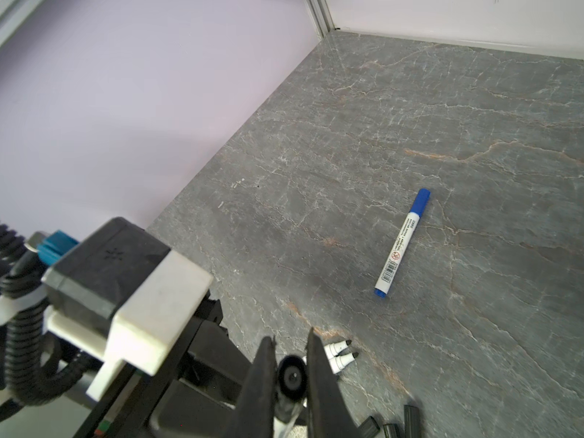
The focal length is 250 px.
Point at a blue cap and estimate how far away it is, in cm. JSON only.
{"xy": [424, 193], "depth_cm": 30.7}
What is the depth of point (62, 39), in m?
0.435
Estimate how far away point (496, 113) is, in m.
0.318
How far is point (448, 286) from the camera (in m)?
0.261
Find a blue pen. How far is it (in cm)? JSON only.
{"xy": [387, 274], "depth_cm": 28.3}
